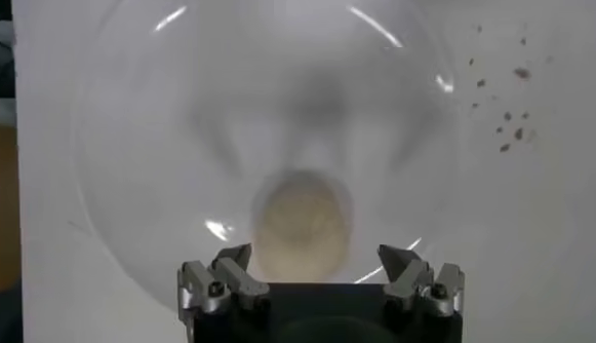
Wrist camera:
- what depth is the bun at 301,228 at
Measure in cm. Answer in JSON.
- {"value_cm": 29.4}
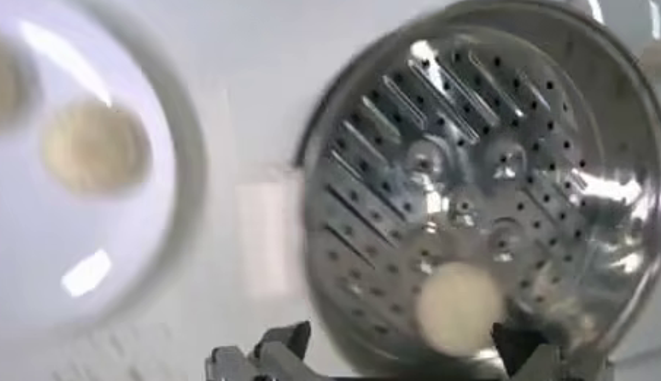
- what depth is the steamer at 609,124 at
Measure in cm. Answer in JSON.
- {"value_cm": 39.1}
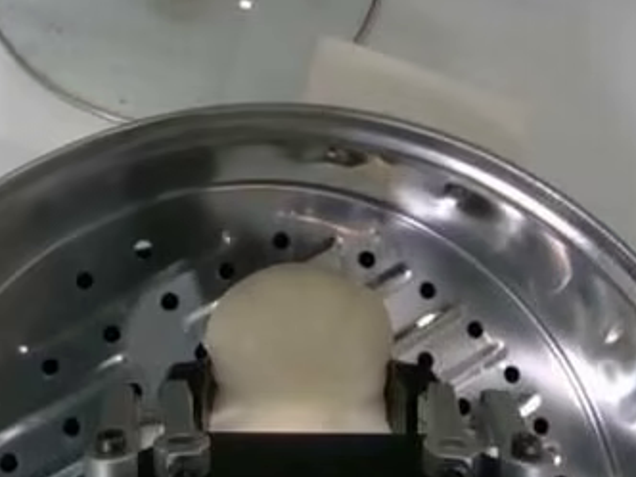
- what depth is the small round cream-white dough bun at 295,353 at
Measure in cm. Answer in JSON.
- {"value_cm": 21.2}
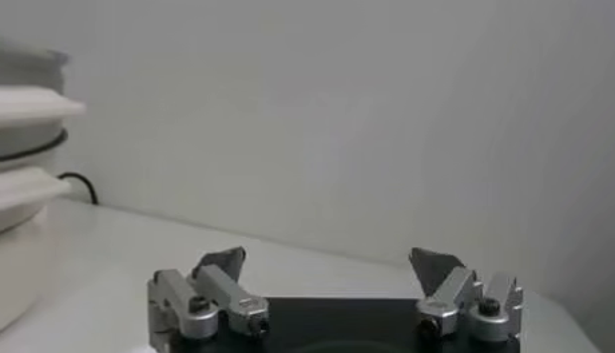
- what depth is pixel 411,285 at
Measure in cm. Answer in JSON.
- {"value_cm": 54.1}
